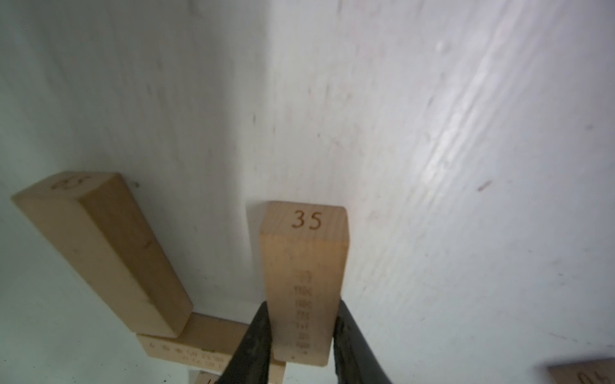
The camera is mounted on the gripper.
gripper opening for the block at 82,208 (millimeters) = 31
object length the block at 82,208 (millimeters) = 75
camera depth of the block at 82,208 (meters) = 0.061
